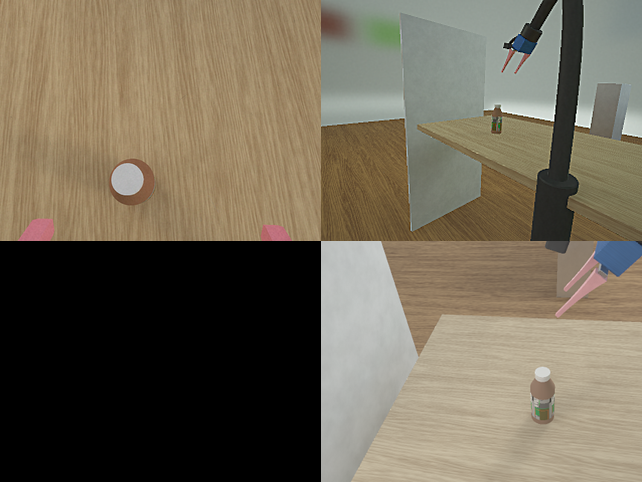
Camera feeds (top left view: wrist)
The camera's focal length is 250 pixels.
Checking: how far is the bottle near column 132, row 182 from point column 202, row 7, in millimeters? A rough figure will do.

362 mm

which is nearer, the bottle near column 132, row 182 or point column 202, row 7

the bottle near column 132, row 182

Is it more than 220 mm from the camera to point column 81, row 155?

yes

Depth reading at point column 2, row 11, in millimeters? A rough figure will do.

458 mm

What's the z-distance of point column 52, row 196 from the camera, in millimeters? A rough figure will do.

365 mm

